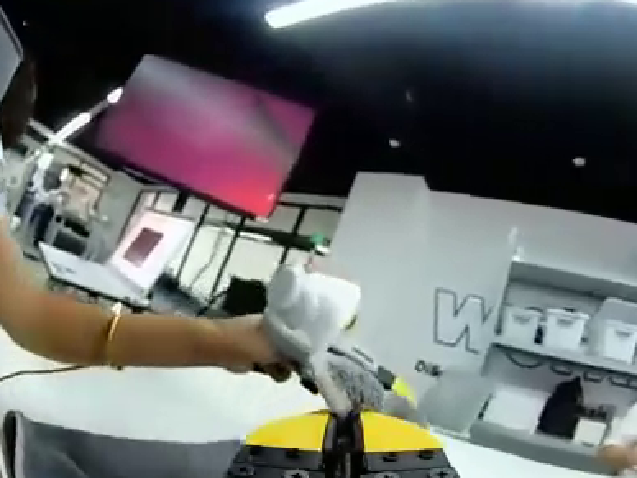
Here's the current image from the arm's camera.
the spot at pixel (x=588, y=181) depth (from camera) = 2.24 m
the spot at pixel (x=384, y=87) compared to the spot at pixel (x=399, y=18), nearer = The spot at pixel (x=399, y=18)
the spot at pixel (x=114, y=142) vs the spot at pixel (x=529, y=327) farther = The spot at pixel (x=529, y=327)
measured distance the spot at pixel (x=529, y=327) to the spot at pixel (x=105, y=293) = 2.46 m
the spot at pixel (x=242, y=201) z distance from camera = 0.90 m
